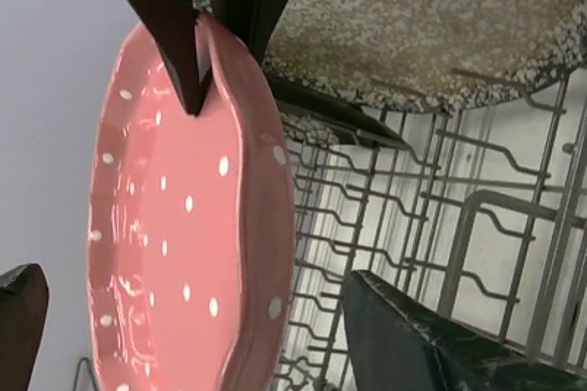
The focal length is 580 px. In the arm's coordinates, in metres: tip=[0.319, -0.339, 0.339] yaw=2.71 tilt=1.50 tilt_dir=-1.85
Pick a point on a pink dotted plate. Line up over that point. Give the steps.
Pink dotted plate: at (189, 248)
Where the gripper would land: (250, 292)
Error right in the picture ≈ -0.070 m
Error up in the picture ≈ 0.047 m
Picture right, in the arm's axes = (cos(yaw), sin(yaw)) = (cos(2.71), sin(2.71)) = (-0.908, 0.418)
Picture up, in the arm's axes = (-sin(yaw), cos(yaw)) = (-0.418, -0.908)
Move = error right · picture right + error up · picture up = -0.070 · (-0.908, 0.418) + 0.047 · (-0.418, -0.908) = (0.044, -0.072) m
Target = tip + move = (0.319, -0.339) + (0.044, -0.072) = (0.363, -0.411) m
Distance to move = √(0.044² + (-0.072)²) = 0.084 m
Lined up before moving (within 0.02 m)? 0.084 ≥ 0.02, so no
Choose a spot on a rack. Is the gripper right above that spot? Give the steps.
Rack: at (577, 163)
Where the gripper would land: (250, 292)
Error right in the picture ≈ 0.014 m
Error up in the picture ≈ 0.081 m
Picture right, in the arm's axes = (cos(yaw), sin(yaw)) = (cos(2.71), sin(2.71)) = (-0.908, 0.418)
Picture up, in the arm's axes = (-sin(yaw), cos(yaw)) = (-0.418, -0.908)
Move = error right · picture right + error up · picture up = 0.014 · (-0.908, 0.418) + 0.081 · (-0.418, -0.908) = (-0.047, -0.068) m
Target = tip + move = (0.319, -0.339) + (-0.047, -0.068) = (0.272, -0.407) m
Distance to move = √((-0.047)² + (-0.068)²) = 0.083 m
Lined up (within 0.02 m)? 0.083 ≥ 0.02, so no
